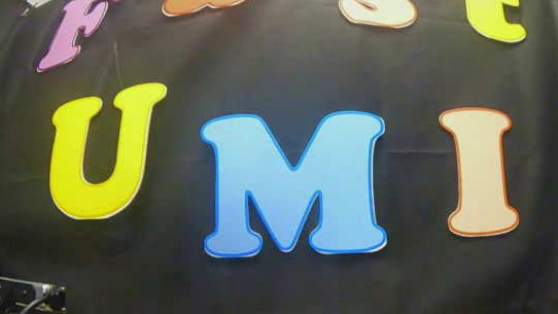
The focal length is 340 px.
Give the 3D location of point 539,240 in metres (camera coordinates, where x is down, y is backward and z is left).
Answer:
(0.198, -0.586, -0.621)

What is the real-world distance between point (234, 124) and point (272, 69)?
0.548ft

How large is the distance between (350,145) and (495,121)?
37.0 cm

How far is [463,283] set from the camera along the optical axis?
1.899ft

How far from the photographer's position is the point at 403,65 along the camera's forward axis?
0.73m

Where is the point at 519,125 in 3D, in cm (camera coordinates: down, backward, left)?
(-12.7, -66.5, -57.9)

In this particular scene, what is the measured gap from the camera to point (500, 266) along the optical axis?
1.897 feet

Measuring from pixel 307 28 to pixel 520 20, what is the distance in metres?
0.69

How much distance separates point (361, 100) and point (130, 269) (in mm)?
658

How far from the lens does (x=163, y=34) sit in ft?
2.55

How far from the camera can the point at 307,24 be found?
0.77m

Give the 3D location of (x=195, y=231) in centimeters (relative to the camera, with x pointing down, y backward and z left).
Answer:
(16.4, -66.0, 17.9)

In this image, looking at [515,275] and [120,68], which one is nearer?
[515,275]

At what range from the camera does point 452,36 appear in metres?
0.75

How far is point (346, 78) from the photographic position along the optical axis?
0.72 meters

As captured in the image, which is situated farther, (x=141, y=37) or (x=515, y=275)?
(x=141, y=37)

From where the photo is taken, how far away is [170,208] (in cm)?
67.3

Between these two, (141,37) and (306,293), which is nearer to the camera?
(306,293)

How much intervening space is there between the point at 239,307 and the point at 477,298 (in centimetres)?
53.1

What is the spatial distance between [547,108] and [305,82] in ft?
2.11

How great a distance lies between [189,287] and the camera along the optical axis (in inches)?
24.96
